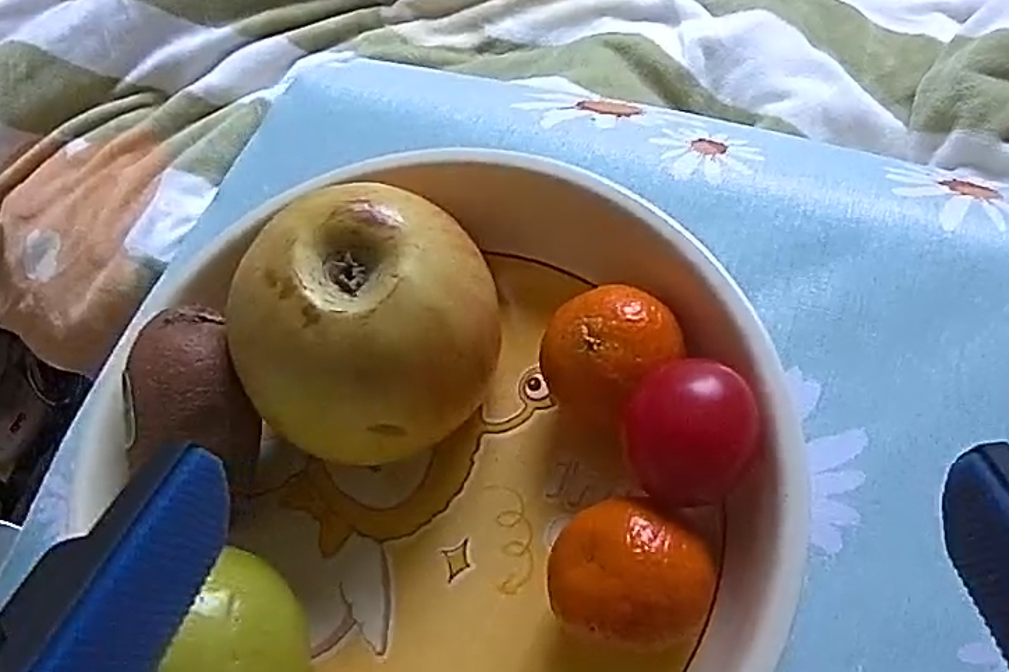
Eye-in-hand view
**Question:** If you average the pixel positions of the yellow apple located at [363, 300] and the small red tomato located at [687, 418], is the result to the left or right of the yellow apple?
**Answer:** right

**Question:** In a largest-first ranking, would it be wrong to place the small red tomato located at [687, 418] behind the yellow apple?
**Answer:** no

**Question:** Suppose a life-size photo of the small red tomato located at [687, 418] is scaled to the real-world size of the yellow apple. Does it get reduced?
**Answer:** no

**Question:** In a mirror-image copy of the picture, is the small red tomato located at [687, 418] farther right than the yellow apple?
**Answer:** no

